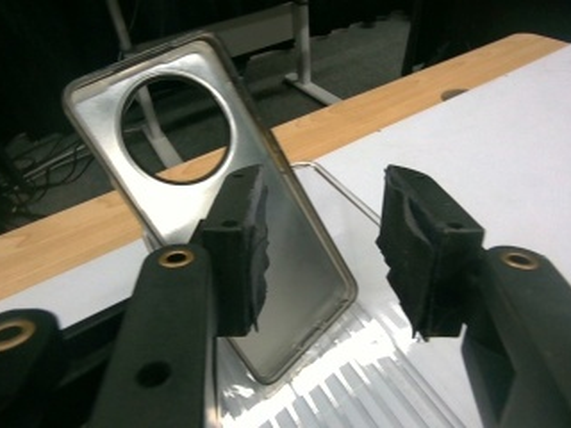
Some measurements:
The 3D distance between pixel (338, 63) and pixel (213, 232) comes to 2122 millimeters.
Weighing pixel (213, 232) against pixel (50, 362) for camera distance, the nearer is pixel (50, 362).
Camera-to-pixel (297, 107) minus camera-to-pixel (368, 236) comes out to 1439 millimeters.
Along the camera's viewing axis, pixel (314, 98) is 1749 millimeters out.
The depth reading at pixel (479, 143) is 344 millimeters.
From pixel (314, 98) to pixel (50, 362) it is 1784 millimeters.
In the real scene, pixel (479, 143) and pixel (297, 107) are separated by 1431 millimeters, point to point.
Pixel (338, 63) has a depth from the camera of 2024 millimeters.
